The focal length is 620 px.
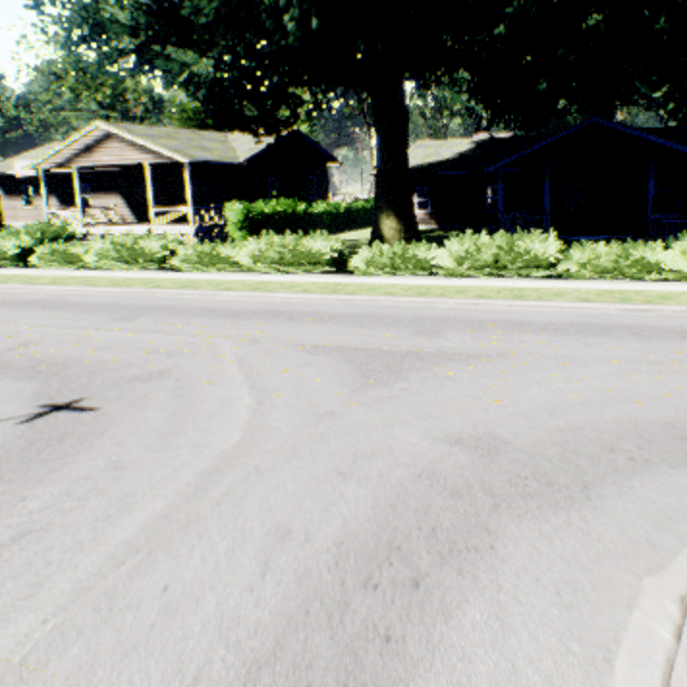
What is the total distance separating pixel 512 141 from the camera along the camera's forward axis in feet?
125

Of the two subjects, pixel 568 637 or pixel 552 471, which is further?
pixel 552 471

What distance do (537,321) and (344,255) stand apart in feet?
32.2

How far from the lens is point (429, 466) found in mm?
7219

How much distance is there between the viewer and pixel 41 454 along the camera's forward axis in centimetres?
862

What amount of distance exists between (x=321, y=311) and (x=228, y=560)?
10409 mm

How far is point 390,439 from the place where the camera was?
8.03m

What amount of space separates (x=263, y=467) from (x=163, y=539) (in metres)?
1.49

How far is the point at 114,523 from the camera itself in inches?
267

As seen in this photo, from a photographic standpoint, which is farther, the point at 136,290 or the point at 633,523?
the point at 136,290

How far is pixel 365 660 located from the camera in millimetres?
4605

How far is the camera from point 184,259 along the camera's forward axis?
78.5ft

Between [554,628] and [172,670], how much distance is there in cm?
267

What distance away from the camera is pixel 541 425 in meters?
7.97

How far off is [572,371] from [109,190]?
38.9 meters

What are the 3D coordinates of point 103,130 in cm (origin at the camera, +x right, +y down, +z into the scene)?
(-1276, -1173, 3474)

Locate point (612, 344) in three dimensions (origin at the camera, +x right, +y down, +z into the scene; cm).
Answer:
(515, 2, 1123)

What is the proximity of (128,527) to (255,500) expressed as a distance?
119cm

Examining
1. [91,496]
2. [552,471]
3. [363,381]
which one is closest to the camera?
[552,471]

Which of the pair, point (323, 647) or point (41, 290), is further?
point (41, 290)

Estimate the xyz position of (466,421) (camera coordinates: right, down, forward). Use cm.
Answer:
(168, 102, 833)

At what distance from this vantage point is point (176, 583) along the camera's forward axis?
225 inches

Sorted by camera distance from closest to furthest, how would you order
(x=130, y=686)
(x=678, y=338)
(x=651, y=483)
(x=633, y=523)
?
(x=130, y=686) → (x=633, y=523) → (x=651, y=483) → (x=678, y=338)
